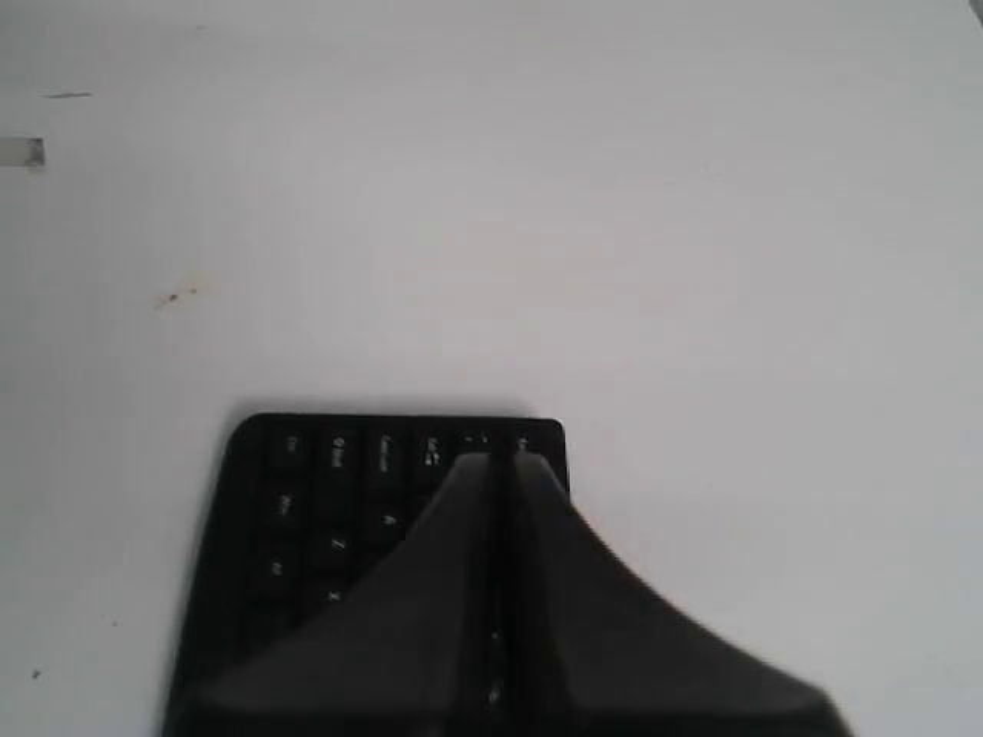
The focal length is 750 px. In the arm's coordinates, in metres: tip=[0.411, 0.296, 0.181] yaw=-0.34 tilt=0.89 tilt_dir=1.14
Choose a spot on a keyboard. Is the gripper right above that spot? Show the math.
Keyboard: at (323, 492)
Going straight down, the gripper lands at: (420, 686)
Error right in the picture ≈ -0.044 m
Error up in the picture ≈ 0.066 m
Picture right, in the arm's axes = (cos(yaw), sin(yaw)) = (cos(-0.34), sin(-0.34)) = (0.943, -0.333)
Picture up, in the arm's axes = (-sin(yaw), cos(yaw)) = (0.333, 0.943)
Move = error right × picture right + error up × picture up = -0.044 × (0.943, -0.333) + 0.066 × (0.333, 0.943) = (-0.020, 0.077) m
New position = tip + move = (0.411, 0.296) + (-0.020, 0.077) = (0.391, 0.373) m
Length of the move = √((-0.020)² + 0.077²) = 0.080 m
Lined up (within 0.02 m)? 0.080 ≥ 0.02, so no
